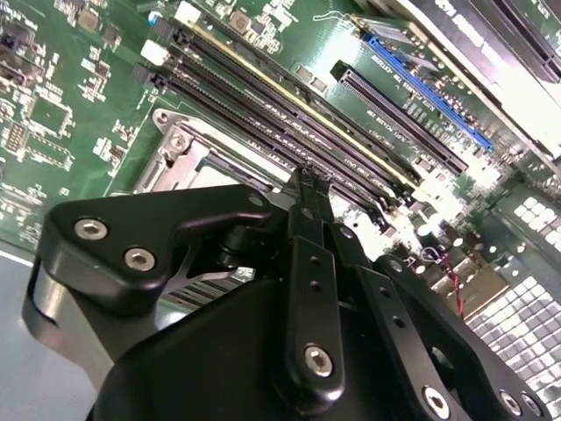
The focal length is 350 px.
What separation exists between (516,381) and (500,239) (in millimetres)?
159

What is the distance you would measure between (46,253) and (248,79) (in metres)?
0.118

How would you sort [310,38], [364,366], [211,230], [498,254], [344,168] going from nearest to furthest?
[364,366]
[211,230]
[310,38]
[344,168]
[498,254]

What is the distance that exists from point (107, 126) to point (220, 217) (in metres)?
0.108

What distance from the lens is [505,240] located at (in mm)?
215

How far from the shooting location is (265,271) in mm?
113

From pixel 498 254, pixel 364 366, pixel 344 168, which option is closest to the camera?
pixel 364 366

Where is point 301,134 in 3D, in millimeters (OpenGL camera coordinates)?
(11, 37, -178)

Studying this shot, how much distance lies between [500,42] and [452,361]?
0.090 m

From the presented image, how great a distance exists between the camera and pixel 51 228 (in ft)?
0.229

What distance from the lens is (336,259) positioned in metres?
0.113

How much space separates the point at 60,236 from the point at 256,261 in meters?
0.060

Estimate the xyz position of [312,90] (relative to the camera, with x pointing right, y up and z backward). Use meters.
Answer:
(0.016, 0.057, -0.169)

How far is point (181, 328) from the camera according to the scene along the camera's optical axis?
0.223 feet

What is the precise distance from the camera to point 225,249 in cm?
11.0

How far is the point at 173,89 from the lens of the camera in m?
0.159

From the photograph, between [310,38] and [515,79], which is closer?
[515,79]

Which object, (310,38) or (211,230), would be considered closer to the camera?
(211,230)

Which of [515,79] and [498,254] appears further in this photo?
[498,254]

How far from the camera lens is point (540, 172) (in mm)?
140

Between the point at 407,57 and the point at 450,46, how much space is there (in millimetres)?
38

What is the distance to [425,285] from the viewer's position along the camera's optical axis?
0.116 m

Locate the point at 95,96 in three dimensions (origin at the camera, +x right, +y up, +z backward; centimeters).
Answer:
(-8.7, 5.3, -16.3)
